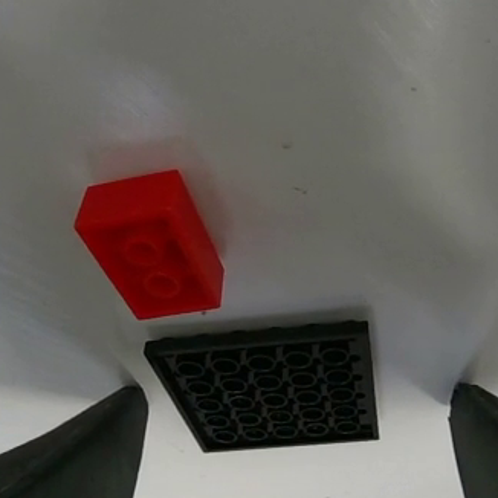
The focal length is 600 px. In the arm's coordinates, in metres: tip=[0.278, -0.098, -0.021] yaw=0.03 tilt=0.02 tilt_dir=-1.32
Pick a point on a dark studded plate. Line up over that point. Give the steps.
Dark studded plate: pixel (280, 387)
Where the gripper would land: (294, 394)
Error right in the picture ~ -0.004 m
Error up in the picture ~ 0.009 m
Picture right, in the arm's axes = (cos(yaw), sin(yaw)) = (cos(0.03), sin(0.03)) = (1.000, 0.030)
Picture up, in the arm's axes = (-sin(yaw), cos(yaw)) = (-0.030, 1.000)
Move = error right * picture right + error up * picture up = -0.004 * (1.000, 0.030) + 0.009 * (-0.030, 1.000) = (-0.004, 0.009) m
New position = tip + move = (0.278, -0.098) + (-0.004, 0.009) = (0.274, -0.089) m
Distance to move = sqrt((-0.004)**2 + 0.009**2) = 0.010 m
Lined up before moving (within 0.02 m)? 0.010 < 0.02, so yes
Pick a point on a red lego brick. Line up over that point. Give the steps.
Red lego brick: pixel (139, 223)
Where the gripper would land: (294, 394)
Error right in the picture ~ -0.023 m
Error up in the picture ~ 0.066 m
Picture right, in the arm's axes = (cos(yaw), sin(yaw)) = (cos(0.03), sin(0.03)) = (1.000, 0.030)
Picture up, in the arm's axes = (-sin(yaw), cos(yaw)) = (-0.030, 1.000)
Move = error right * picture right + error up * picture up = -0.023 * (1.000, 0.030) + 0.066 * (-0.030, 1.000) = (-0.025, 0.065) m
New position = tip + move = (0.278, -0.098) + (-0.025, 0.065) = (0.253, -0.033) m
Distance to move = sqrt((-0.025)**2 + 0.065**2) = 0.070 m
Lined up before moving (within 0.02 m)? 0.070 >= 0.02, so no
